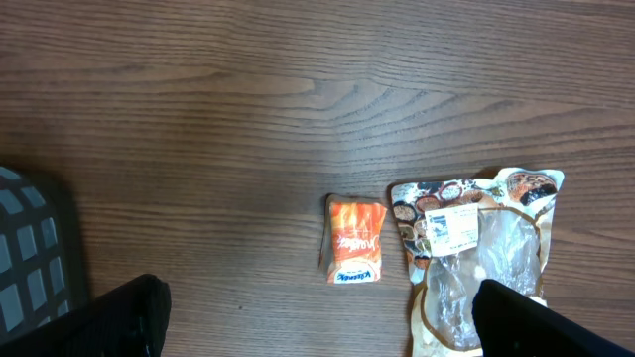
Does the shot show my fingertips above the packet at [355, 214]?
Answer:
No.
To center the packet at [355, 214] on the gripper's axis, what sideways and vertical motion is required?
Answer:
32 millimeters to the right and 77 millimeters down.
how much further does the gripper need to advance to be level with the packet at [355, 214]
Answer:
Roughly 165 millimeters.
